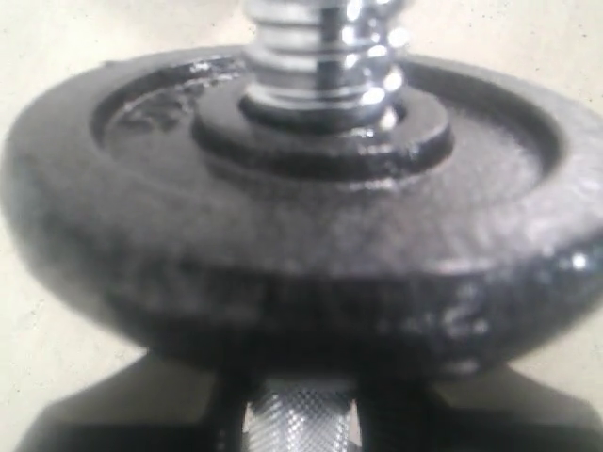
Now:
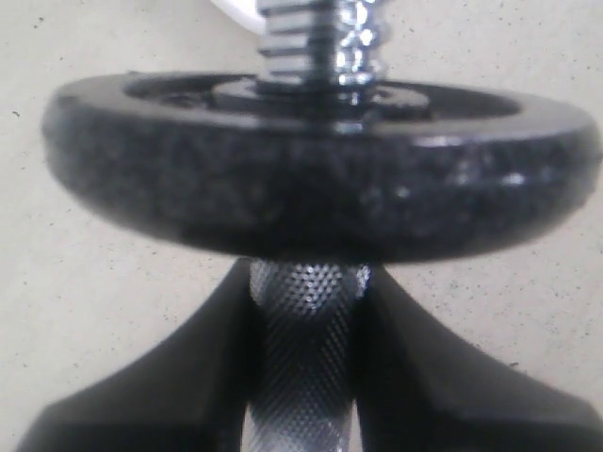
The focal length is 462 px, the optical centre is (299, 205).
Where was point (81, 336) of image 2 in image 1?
[36, 285]
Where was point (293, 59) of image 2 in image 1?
moved
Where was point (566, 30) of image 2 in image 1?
out of view
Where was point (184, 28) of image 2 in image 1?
out of view
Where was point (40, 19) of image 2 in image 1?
out of view
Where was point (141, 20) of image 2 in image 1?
out of view
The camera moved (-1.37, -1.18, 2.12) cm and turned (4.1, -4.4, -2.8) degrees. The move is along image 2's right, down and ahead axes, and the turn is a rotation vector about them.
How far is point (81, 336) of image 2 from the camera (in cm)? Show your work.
Match in image 1: (36, 285)
Lens distortion: small
With the camera's turn undone = (36, 285) rotated by (-4.1, 4.4, 2.8) degrees = (74, 304)
Disparity in y = 304 - 336 = -32 px
Pixels from centre = 304 - 205 = 99 px
Depth = (focal length * move down - pixels from centre * move ahead) / disparity = (462 * (-1.18) - 99 * 2.12) / (-32) = (-545.16 - 209.88) / (-32) = -755.04 / (-32) = 23.6 cm
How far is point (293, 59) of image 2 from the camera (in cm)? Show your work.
Match in image 1: it moved, so can't triangulate
Depth by eye: about 8.8 cm
